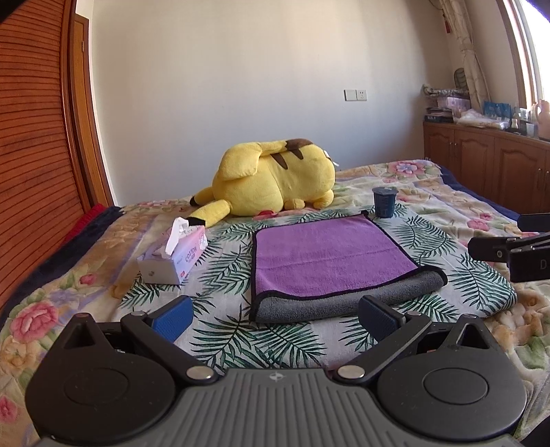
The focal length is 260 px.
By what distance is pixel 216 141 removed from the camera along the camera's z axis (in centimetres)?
162.5

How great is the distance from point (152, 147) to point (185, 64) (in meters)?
0.636

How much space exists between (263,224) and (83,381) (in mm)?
604

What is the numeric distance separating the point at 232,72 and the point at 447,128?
1.517m

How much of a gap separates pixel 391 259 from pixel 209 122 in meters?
1.554

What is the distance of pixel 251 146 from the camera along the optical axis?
73.2cm

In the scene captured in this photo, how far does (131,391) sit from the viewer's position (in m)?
0.047

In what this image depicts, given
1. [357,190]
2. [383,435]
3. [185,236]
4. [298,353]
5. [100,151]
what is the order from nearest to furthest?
[383,435] < [298,353] < [185,236] < [357,190] < [100,151]

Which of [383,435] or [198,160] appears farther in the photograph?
[198,160]

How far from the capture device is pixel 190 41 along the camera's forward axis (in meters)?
1.282

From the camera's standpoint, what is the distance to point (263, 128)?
1.616 m

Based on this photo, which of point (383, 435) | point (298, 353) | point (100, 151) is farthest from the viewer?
point (100, 151)

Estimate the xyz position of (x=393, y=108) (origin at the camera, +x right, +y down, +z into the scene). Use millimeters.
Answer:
(858, -965, 1581)

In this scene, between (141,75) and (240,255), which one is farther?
(141,75)

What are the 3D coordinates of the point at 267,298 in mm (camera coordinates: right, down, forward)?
(-13, 80, 335)

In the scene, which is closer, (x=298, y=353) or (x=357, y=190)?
(x=298, y=353)

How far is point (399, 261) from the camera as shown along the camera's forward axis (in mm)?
414

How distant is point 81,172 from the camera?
28.09 inches

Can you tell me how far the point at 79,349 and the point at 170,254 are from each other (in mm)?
377

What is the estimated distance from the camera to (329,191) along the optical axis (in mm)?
786

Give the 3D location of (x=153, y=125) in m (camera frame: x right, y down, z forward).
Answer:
(-0.874, -0.793, 1.519)

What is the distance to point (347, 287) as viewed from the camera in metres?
0.373

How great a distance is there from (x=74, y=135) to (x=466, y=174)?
2.063m
